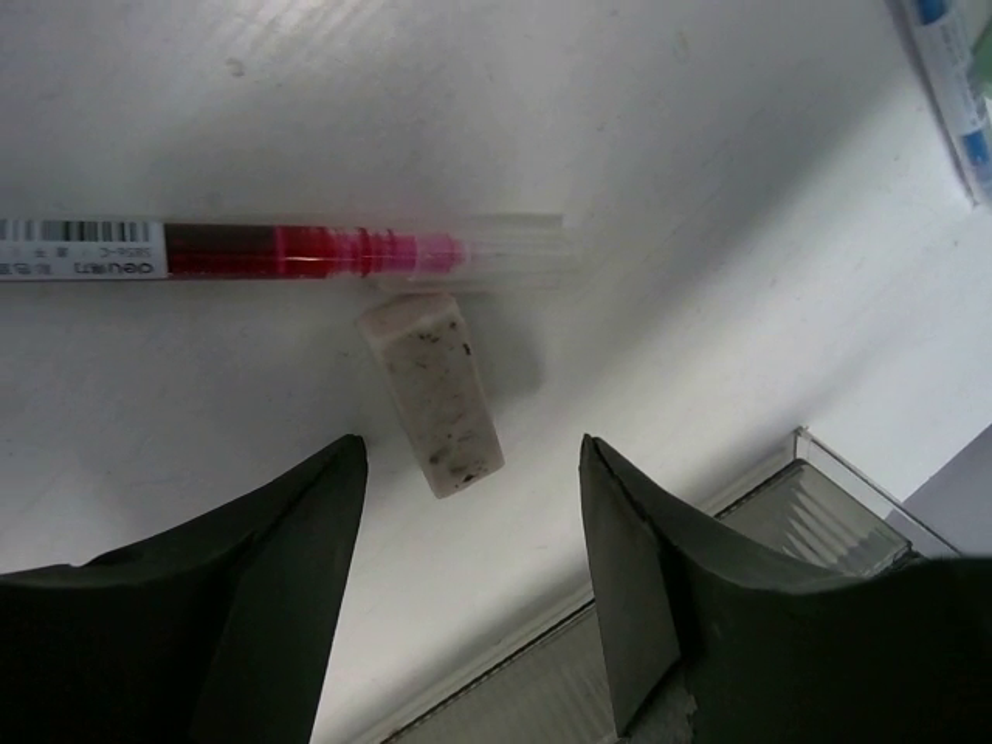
[request] How far the fingers are from the speckled eraser at (x=436, y=396), in cm? Just the number.
[reply] 1.9
[request] What's the distance from the claw tips to the red pen at (x=293, y=248), in cm? Just the number.
[reply] 6.5
